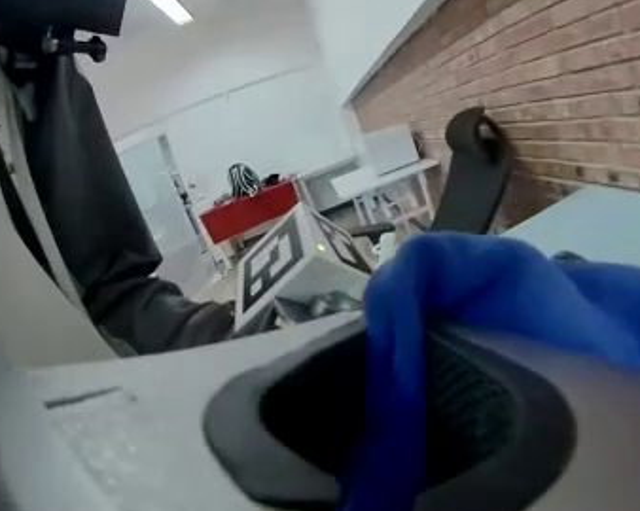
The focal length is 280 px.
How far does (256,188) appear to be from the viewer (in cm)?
387.4

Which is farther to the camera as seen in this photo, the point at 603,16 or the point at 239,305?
the point at 603,16

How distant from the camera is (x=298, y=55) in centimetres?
321.4

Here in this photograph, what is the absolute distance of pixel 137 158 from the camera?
3.971 m

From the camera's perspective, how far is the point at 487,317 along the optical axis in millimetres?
96

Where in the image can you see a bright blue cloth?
(606, 324)

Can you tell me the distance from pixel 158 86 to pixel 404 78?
3.661 m

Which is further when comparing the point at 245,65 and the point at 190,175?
the point at 190,175

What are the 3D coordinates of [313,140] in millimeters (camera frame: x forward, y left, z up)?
(3659, 134, 1505)

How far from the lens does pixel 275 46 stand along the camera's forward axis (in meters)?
3.175

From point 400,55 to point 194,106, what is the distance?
327.1 cm

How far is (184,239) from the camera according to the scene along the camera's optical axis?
4.419 metres

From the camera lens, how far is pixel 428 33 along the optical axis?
93.8cm

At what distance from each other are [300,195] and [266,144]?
84.8 cm

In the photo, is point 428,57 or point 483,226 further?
point 428,57

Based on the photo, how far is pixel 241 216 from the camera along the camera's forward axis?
3.816 metres

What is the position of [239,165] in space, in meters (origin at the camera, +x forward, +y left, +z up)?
(3.811, 1.124, 1.163)

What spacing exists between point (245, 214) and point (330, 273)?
3.814 metres
